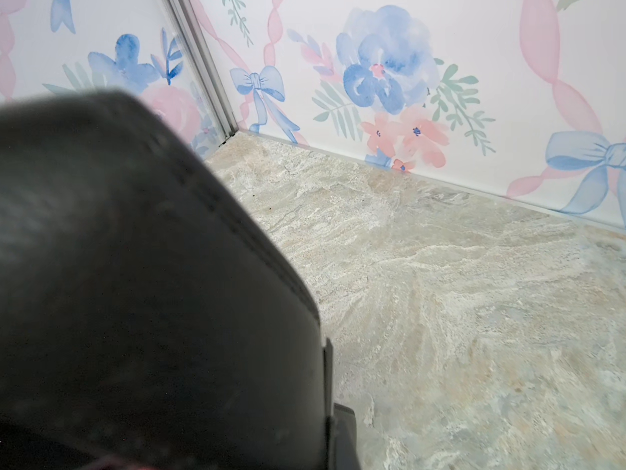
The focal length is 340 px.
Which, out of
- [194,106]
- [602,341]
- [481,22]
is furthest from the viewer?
[194,106]

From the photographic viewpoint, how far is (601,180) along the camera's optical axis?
0.401 metres

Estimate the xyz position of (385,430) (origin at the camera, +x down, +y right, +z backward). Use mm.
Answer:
(173, 69, -313)

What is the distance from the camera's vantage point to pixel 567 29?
1.099 ft

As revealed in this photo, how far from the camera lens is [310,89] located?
588mm

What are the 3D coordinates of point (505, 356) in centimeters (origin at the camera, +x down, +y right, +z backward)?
(11.6, 19.5, -33.2)

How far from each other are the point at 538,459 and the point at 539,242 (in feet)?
0.766

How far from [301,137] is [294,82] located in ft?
0.344

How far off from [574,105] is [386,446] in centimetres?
39.5

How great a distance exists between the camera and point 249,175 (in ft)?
2.059

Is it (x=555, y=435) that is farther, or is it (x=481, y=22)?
(x=481, y=22)

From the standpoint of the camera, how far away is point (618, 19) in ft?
1.013

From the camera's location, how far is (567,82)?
0.362 metres

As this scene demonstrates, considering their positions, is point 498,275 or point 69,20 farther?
point 69,20

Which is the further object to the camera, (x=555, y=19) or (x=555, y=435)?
(x=555, y=19)

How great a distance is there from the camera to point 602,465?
0.263 meters

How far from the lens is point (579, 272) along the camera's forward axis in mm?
372

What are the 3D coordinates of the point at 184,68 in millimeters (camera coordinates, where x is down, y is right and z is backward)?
(-307, -255, -687)

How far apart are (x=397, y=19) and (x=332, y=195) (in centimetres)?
23.8

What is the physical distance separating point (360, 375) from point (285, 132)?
496 millimetres

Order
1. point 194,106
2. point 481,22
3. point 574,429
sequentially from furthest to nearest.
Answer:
1. point 194,106
2. point 481,22
3. point 574,429

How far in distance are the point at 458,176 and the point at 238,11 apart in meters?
0.444

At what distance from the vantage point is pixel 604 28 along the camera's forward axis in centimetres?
31.8
